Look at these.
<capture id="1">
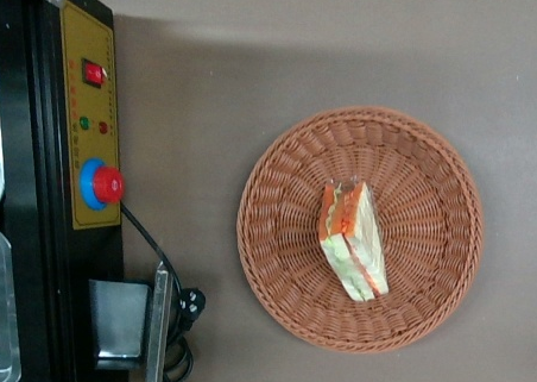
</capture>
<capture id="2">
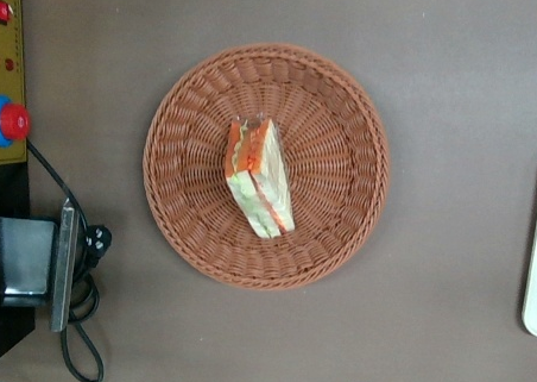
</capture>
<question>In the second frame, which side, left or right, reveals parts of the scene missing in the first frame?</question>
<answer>Right</answer>
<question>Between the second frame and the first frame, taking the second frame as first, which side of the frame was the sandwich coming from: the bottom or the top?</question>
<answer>The top</answer>
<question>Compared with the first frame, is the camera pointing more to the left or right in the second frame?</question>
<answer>Right</answer>
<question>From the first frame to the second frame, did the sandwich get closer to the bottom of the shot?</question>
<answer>No</answer>
